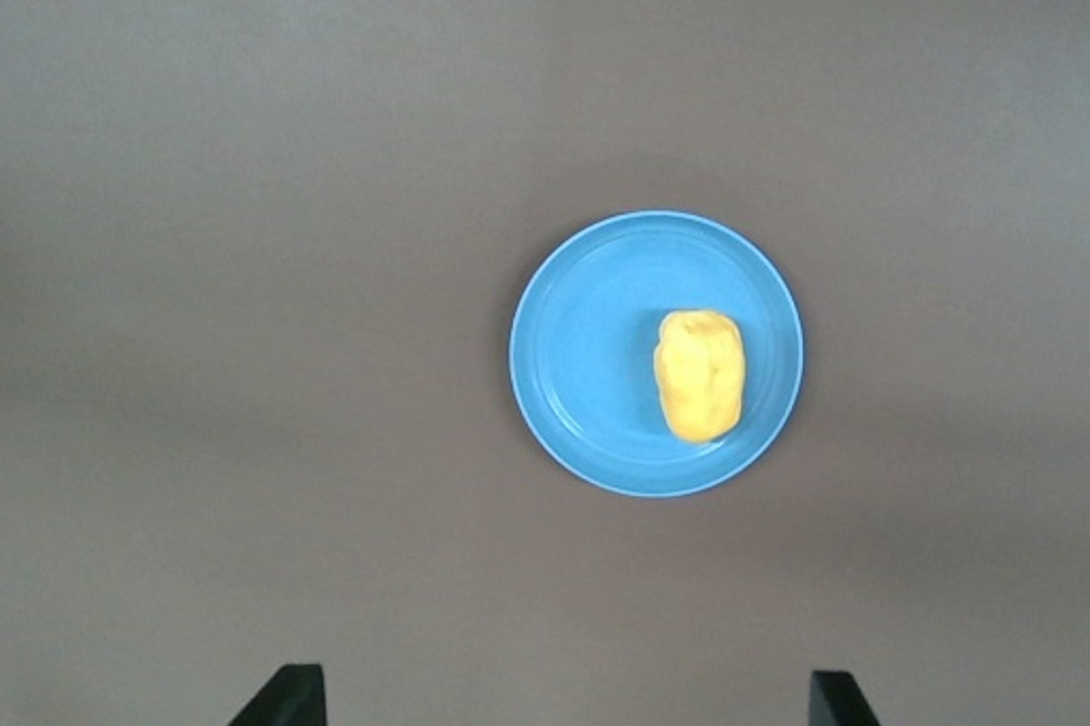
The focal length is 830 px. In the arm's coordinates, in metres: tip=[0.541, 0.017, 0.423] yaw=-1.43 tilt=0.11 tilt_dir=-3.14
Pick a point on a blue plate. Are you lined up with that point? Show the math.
Blue plate: at (597, 301)
Going straight down, the gripper lands at: (616, 338)
Error right in the image ≈ -0.012 m
Error up in the image ≈ 0.026 m
Image right, in the arm's axes = (cos(yaw), sin(yaw)) = (cos(-1.43), sin(-1.43)) = (0.140, -0.990)
Image up, in the arm's axes = (-sin(yaw), cos(yaw)) = (0.990, 0.140)
Move = error right × image right + error up × image up = -0.012 × (0.140, -0.990) + 0.026 × (0.990, 0.140) = (0.024, 0.016) m
Target = tip + move = (0.541, 0.017) + (0.024, 0.016) = (0.565, 0.033) m
Distance to move = √(0.024² + 0.016²) = 0.029 m
Lined up (within 0.02 m)? 0.029 ≥ 0.02, so no
